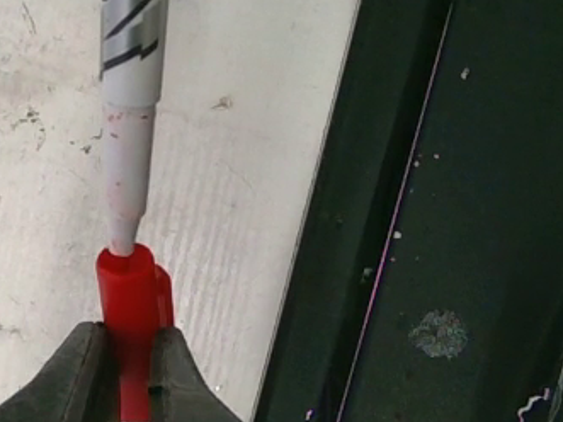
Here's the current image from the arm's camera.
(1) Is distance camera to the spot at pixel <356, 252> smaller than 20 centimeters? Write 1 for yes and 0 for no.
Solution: 0
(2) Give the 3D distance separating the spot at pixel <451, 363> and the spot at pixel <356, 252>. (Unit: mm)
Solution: About 47 millimeters.
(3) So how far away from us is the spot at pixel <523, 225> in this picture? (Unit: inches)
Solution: It's 10.0 inches away.
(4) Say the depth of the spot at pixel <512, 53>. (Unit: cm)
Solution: Roughly 25.9 centimeters.
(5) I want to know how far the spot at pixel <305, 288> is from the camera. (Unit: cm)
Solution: The depth is 25.6 centimeters.
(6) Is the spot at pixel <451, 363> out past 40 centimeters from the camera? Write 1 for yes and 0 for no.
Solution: 0
